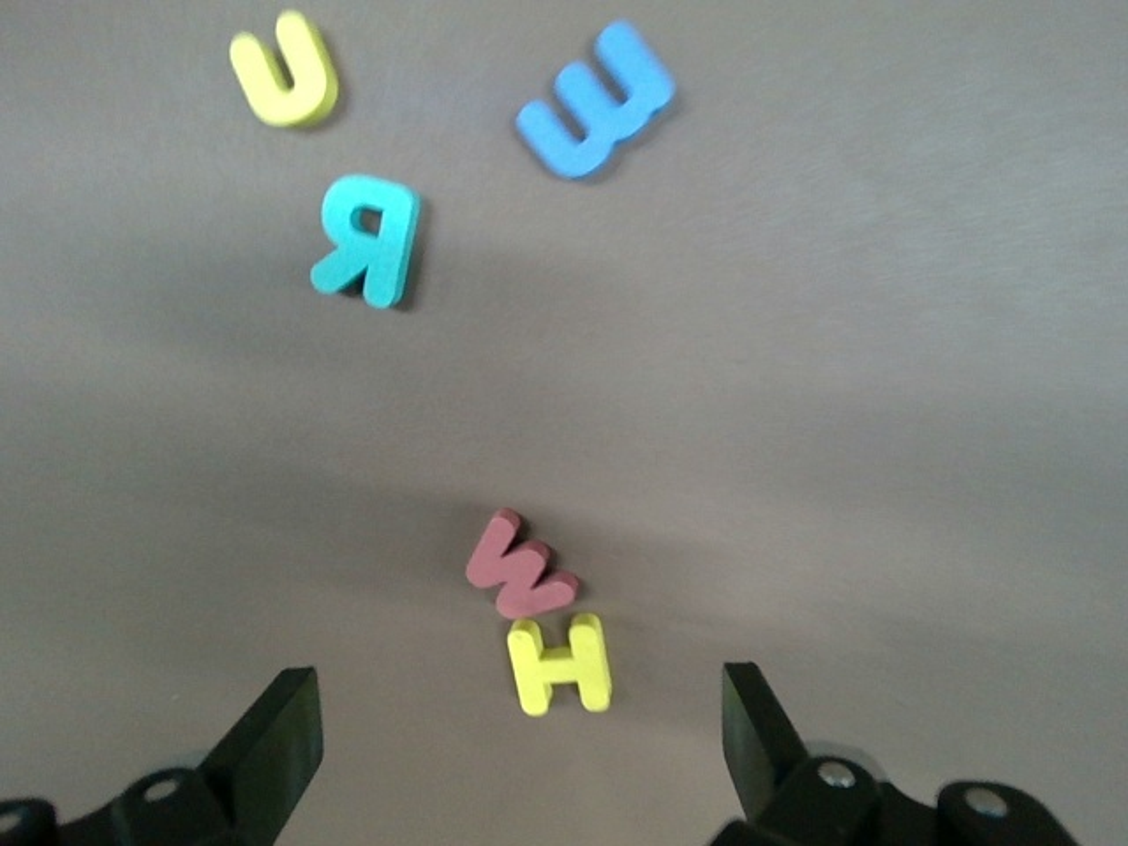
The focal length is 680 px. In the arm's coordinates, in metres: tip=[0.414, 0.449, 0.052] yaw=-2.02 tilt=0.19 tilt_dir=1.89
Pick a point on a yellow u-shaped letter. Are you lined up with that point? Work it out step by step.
Yellow u-shaped letter: at (291, 104)
Spot straight below the gripper: (552, 582)
Gap right in the picture ≈ -0.068 m
Gap up in the picture ≈ 0.138 m
Picture right, in the arm's axes = (cos(yaw), sin(yaw)) = (cos(-2.02), sin(-2.02)) = (-0.434, -0.901)
Picture up, in the arm's axes = (-sin(yaw), cos(yaw)) = (0.901, -0.434)
Move = gap right × picture right + gap up × picture up = -0.068 × (-0.434, -0.901) + 0.138 × (0.901, -0.434) = (0.154, 0.001) m
Goal = tip + move = (0.414, 0.449) + (0.154, 0.001) = (0.568, 0.450) m
Distance to move = √(0.154² + 0.001²) = 0.154 m
Lined up (within 0.02 m)? 0.154 ≥ 0.02, so no
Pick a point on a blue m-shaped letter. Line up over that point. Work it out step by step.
Blue m-shaped letter: at (594, 99)
Spot straight below the gripper: (552, 582)
Gap right in the picture ≈ 0.013 m
Gap up in the picture ≈ 0.136 m
Picture right, in the arm's axes = (cos(yaw), sin(yaw)) = (cos(-2.02), sin(-2.02)) = (-0.434, -0.901)
Picture up, in the arm's axes = (-sin(yaw), cos(yaw)) = (0.901, -0.434)
Move = gap right × picture right + gap up × picture up = 0.013 × (-0.434, -0.901) + 0.136 × (0.901, -0.434) = (0.117, -0.071) m
Goal = tip + move = (0.414, 0.449) + (0.117, -0.071) = (0.531, 0.378) m
Distance to move = √(0.117² + (-0.071)²) = 0.137 m
Already lined up (within 0.02 m)? 0.137 ≥ 0.02, so no
